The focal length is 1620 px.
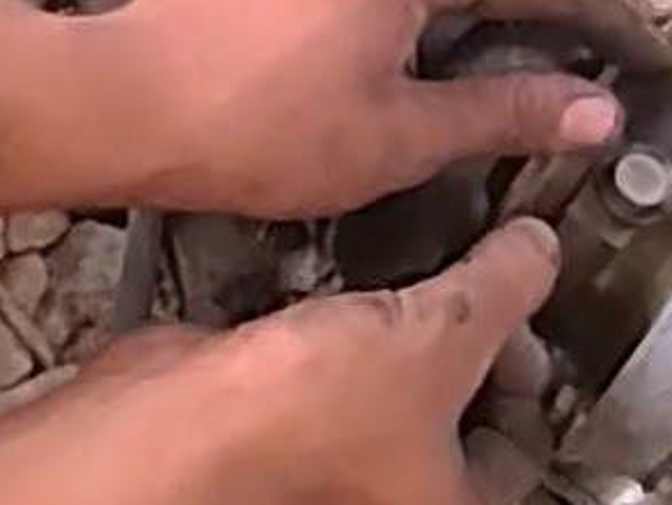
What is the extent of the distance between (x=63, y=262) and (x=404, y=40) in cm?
20.3

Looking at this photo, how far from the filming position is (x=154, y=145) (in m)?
0.373

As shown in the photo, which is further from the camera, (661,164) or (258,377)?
(661,164)

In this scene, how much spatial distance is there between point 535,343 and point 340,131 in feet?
0.290

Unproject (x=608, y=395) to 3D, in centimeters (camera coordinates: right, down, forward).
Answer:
(7.1, 3.7, 41.7)

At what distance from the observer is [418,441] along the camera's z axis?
38.7 centimetres

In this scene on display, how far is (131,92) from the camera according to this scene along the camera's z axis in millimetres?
370

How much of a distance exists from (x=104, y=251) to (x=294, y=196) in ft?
0.596

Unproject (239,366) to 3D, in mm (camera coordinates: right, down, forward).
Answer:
(-22, 26, 375)

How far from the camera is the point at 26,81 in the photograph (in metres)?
0.360

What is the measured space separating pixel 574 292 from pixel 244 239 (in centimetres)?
13.2

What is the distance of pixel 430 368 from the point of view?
0.384 m

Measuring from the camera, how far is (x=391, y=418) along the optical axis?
382 mm

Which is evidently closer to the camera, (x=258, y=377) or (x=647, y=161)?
(x=258, y=377)

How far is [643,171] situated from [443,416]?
0.301 ft

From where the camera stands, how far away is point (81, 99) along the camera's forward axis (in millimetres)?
365

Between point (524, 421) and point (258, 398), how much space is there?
0.099 m

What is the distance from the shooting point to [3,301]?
54.2 cm

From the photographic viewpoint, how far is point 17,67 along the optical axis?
0.361 meters

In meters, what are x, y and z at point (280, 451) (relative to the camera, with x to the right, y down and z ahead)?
(-0.013, 0.045, 0.370)
